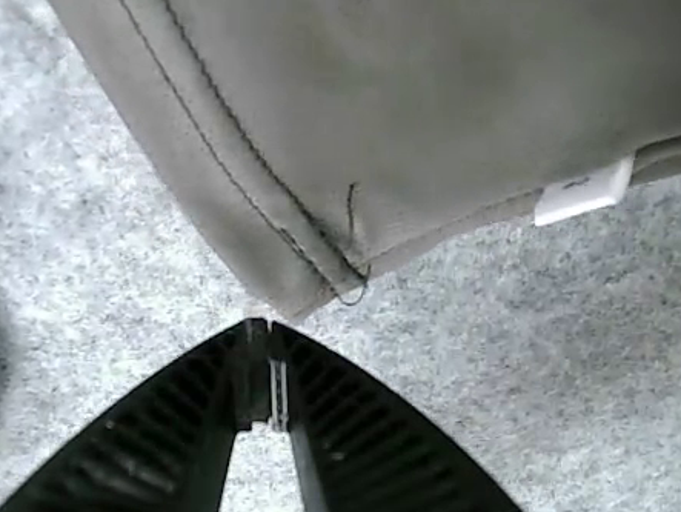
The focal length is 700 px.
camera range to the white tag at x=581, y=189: 15 centimetres
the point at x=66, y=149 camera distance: 14 centimetres
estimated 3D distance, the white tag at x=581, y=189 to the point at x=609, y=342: 6 centimetres
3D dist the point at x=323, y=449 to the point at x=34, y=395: 12 centimetres
